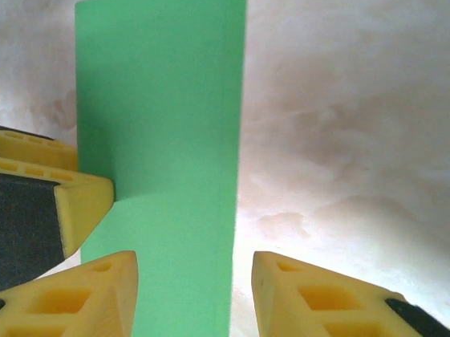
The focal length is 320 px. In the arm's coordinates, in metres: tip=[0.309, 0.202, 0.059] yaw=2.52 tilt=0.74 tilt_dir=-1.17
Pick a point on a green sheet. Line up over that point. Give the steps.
Green sheet: at (160, 56)
Going straight down, the gripper lands at: (267, 223)
Error right in the picture ≈ -0.054 m
Error up in the picture ≈ 0.074 m
Picture right, in the arm's axes = (cos(yaw), sin(yaw)) = (cos(2.52), sin(2.52)) = (-0.813, 0.582)
Picture up, in the arm's axes = (-sin(yaw), cos(yaw)) = (-0.582, -0.813)
Move = error right × picture right + error up × picture up = -0.054 × (-0.813, 0.582) + 0.074 × (-0.582, -0.813) = (0.001, -0.092) m
Target = tip + move = (0.309, 0.202) + (0.001, -0.092) = (0.310, 0.110) m
Length of the move = √(0.001² + (-0.092)²) = 0.092 m
Already lined up (within 0.02 m)? 0.092 ≥ 0.02, so no
